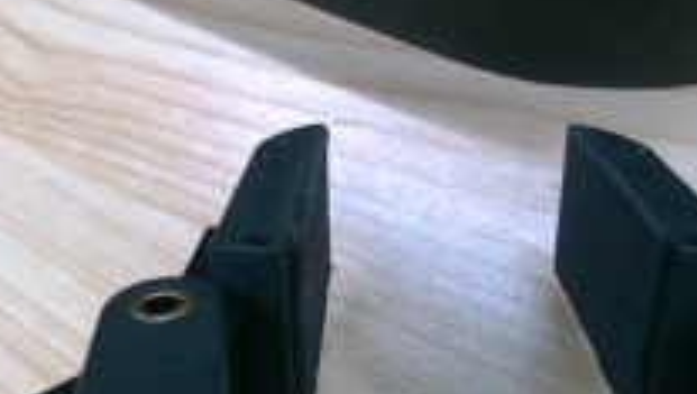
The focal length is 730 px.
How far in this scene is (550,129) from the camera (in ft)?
0.42

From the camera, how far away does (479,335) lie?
112mm

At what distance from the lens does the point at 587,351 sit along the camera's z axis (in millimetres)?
109

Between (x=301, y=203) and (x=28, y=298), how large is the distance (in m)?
0.07

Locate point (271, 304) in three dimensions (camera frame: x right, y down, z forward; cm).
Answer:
(-0.7, 1.0, 7.2)

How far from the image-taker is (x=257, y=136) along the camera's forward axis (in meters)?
0.13

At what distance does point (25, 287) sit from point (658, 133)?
11.1cm

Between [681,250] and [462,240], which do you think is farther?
[462,240]

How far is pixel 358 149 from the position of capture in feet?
0.43

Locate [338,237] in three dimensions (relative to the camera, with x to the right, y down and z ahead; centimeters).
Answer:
(-0.1, 0.7, 12.3)

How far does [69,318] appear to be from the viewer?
0.400 ft

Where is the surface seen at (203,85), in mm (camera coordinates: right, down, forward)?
(-28, -21, 141)

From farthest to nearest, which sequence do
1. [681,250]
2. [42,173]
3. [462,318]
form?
[42,173] > [462,318] > [681,250]

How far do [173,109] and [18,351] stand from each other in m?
0.05

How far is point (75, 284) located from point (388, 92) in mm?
63

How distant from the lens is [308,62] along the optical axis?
14.1cm

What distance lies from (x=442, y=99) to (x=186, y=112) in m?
0.05

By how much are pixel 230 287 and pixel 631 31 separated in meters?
0.08

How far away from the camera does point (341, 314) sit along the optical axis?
116 mm

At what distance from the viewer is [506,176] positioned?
12.4 cm

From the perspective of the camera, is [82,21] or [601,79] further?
[82,21]

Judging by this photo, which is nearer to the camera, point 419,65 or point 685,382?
point 685,382

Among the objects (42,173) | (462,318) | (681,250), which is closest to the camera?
(681,250)
